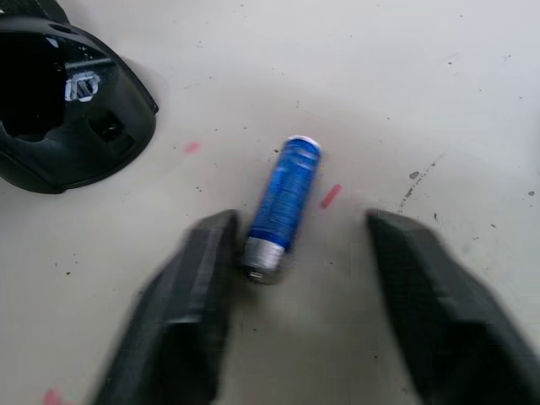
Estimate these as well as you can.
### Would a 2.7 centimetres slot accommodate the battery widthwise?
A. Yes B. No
A

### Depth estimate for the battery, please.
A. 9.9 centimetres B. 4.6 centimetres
A

